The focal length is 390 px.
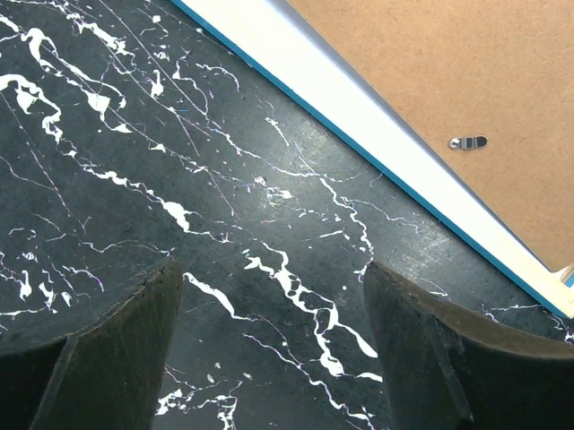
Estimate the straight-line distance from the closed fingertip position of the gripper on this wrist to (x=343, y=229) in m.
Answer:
0.149

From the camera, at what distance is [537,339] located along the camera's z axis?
76 mm

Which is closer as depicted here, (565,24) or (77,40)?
(565,24)

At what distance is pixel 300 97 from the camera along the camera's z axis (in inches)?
11.18

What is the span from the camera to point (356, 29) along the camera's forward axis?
26.4cm

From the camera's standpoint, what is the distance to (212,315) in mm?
291

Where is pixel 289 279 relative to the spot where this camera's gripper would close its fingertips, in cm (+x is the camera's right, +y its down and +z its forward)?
(0.8, 2.9, 14.1)

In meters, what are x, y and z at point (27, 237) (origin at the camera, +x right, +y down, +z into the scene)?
(-0.206, 0.018, 0.300)

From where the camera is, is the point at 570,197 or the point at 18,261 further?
the point at 18,261

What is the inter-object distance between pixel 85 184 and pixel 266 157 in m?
0.144

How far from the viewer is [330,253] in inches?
11.40

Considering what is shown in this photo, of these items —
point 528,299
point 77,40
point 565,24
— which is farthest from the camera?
point 77,40

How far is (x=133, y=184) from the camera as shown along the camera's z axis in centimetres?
29.8

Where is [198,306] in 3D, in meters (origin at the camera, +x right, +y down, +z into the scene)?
(-0.067, 0.070, 0.292)

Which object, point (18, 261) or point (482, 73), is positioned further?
point (18, 261)

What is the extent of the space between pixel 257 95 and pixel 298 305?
162mm

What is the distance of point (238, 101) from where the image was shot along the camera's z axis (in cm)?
29.7

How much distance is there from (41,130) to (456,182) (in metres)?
0.320

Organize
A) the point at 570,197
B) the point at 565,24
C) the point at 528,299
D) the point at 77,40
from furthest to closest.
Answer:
the point at 77,40, the point at 528,299, the point at 570,197, the point at 565,24

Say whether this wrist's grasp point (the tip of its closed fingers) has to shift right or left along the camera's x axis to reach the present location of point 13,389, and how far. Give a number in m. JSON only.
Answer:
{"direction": "left", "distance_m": 0.033}

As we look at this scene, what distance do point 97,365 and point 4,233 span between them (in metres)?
0.289

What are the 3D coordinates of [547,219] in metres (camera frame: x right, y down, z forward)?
(0.174, 0.003, 0.261)

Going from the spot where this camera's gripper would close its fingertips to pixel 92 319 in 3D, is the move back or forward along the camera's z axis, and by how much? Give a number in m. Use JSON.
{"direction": "back", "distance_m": 0.065}

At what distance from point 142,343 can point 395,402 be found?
0.244ft

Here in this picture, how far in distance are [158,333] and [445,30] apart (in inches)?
9.70

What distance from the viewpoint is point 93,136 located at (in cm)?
30.1

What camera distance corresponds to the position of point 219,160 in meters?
0.296
